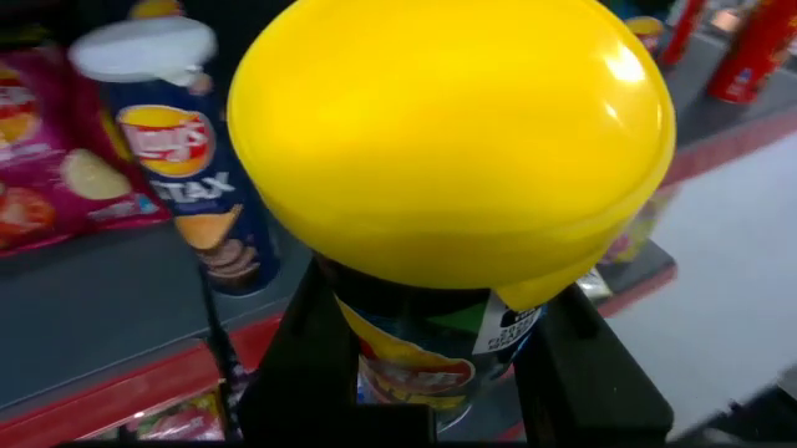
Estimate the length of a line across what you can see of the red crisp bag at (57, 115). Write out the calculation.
Actual size ≈ 16.9 cm
Opposite edges: (43, 47), (83, 232)
Size in the image = sqrt((83 - 43)^2 + (232 - 47)^2) = 189 px
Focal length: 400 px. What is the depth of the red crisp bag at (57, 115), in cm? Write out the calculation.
Distance from the camera = focal length * actual size / size in the image = 400 * 16.9 / 189 = 35.8 cm
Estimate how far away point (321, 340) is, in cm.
7.7
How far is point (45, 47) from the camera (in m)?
0.358
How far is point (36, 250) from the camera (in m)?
0.376
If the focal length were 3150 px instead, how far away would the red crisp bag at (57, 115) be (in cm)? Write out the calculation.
Distance from the camera = focal length * actual size / size in the image = 3150 * 16.9 / 189 = 281.7 cm
